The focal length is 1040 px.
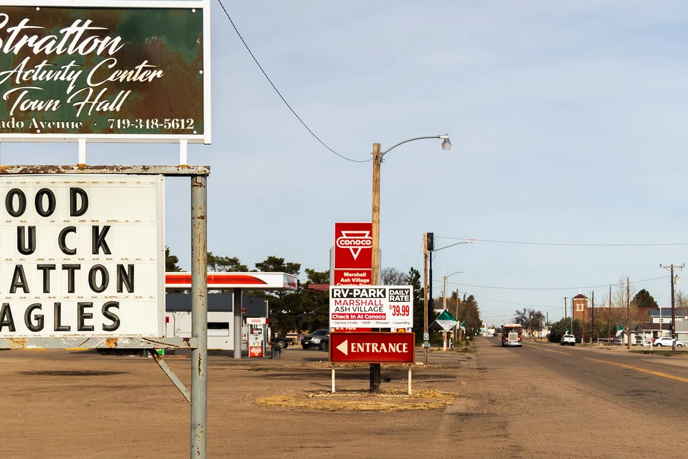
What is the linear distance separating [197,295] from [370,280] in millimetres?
22549

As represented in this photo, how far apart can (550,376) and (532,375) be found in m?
1.16

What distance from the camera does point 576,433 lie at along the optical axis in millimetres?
18219

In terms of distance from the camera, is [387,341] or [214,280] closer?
[387,341]

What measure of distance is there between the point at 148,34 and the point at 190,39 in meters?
0.30

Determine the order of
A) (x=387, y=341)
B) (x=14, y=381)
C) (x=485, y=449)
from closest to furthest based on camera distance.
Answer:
1. (x=485, y=449)
2. (x=387, y=341)
3. (x=14, y=381)

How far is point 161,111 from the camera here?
23.6 feet

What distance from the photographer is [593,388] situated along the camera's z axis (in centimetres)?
3265

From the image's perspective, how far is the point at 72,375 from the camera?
39.0 meters

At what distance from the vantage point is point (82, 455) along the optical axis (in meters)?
15.0

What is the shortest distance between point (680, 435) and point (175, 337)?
13.0m

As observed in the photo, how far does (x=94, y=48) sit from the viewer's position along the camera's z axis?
23.6 feet

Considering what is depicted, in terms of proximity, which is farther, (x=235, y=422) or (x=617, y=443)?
(x=235, y=422)

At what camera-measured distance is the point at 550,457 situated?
14555mm

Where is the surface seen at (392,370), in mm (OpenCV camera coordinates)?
(2073, 5993, 44319)

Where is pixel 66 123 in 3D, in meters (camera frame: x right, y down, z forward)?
(-1.91, -0.73, 7.14)

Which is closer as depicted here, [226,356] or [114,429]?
[114,429]

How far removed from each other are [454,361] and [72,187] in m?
54.1

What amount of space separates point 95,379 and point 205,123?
30589 mm

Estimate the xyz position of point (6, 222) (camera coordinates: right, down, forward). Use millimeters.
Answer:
(-2272, -47, 6916)

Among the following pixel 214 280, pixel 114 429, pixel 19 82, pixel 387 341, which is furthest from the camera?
pixel 214 280

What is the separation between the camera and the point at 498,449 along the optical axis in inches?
616

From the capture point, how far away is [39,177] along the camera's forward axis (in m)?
6.95
